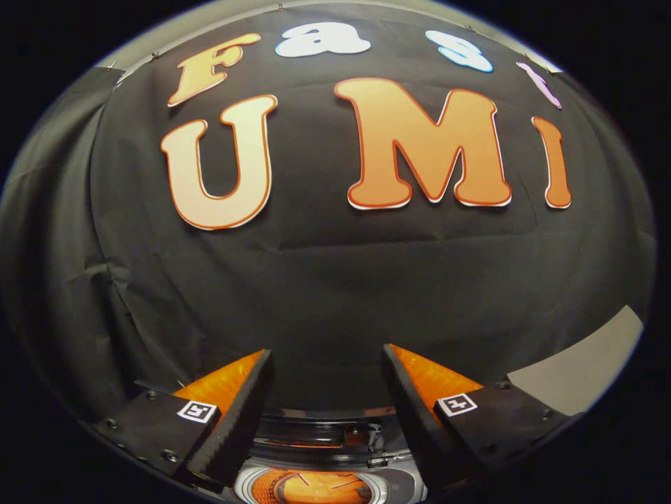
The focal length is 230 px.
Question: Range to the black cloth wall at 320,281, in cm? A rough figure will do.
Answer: 49 cm

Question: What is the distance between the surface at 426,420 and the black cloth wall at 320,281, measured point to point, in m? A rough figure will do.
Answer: 0.44 m

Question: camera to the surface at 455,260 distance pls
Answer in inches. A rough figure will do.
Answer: 18 in

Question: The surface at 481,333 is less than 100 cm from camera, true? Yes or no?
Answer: Yes

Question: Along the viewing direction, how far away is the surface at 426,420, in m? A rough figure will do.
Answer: 0.06 m

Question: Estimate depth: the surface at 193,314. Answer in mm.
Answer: 601 mm

